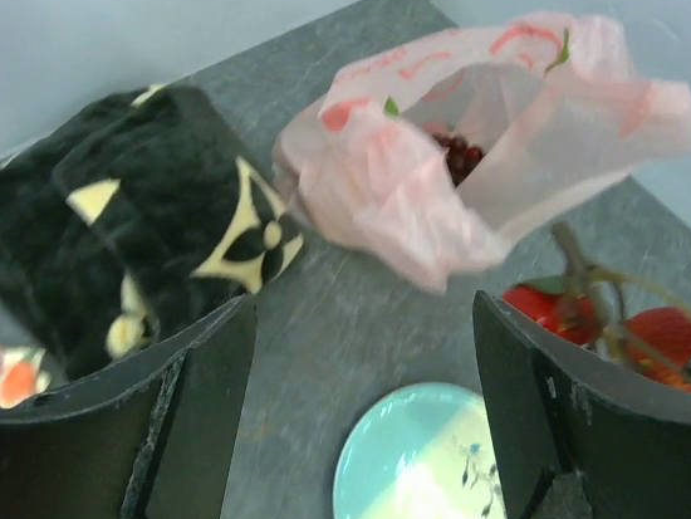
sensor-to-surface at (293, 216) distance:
22.6 in.
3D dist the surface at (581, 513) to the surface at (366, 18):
31.3 in.
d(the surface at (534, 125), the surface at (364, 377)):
12.4 in.
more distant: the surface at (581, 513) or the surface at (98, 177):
The surface at (98, 177).
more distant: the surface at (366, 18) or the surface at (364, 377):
The surface at (366, 18).
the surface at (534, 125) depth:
19.5 in.
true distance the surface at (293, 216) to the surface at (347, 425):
9.3 in.
